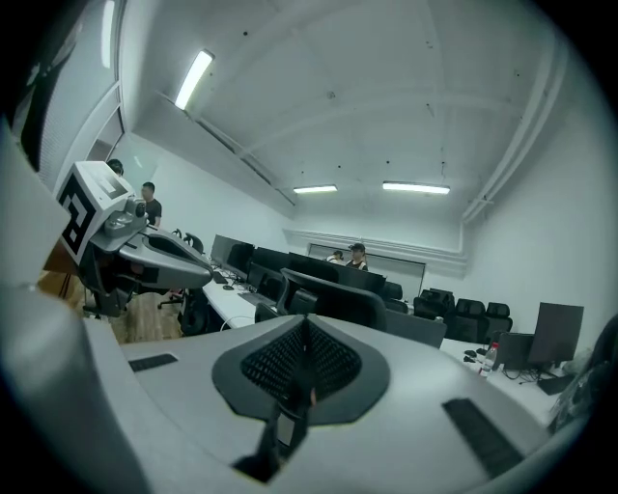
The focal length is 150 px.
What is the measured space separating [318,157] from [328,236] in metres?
2.134

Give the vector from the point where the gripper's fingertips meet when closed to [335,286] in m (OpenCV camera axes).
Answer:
(0.058, 0.031, 0.185)

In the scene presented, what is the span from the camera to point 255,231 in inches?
159.05

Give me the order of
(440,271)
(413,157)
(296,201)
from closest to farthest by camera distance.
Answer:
(413,157) → (440,271) → (296,201)

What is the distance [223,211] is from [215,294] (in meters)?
2.916

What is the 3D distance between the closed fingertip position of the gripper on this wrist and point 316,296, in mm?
203

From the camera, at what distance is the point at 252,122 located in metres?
2.290

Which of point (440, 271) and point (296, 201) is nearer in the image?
point (440, 271)

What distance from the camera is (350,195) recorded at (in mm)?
4129

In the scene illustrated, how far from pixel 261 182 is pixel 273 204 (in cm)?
77.5

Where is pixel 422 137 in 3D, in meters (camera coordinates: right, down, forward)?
(1.777, -1.720, 1.658)

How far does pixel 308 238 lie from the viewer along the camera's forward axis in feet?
15.493

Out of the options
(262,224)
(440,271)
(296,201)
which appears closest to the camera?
(440,271)

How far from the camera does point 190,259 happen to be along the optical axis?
0.522 ft

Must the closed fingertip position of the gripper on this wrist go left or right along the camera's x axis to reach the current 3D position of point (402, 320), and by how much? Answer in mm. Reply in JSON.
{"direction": "right", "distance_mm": 618}

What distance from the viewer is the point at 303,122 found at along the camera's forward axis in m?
2.094

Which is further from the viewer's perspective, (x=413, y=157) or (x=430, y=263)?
(x=430, y=263)

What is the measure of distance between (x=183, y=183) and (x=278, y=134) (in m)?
2.228

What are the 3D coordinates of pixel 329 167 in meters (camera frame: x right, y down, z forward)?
(0.452, -1.867, 3.227)

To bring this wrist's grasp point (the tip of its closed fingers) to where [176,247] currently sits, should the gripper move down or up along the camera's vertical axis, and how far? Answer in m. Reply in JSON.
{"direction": "up", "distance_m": 0.050}

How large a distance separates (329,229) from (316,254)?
0.940 m

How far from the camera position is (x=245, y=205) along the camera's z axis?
3.708m

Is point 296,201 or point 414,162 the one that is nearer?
point 414,162

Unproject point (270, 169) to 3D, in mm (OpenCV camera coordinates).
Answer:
(-1162, -2211, 3874)

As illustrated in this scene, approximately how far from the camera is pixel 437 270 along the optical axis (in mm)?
2888

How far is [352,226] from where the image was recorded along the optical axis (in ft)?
13.151

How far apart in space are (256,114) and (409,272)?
16.298 ft
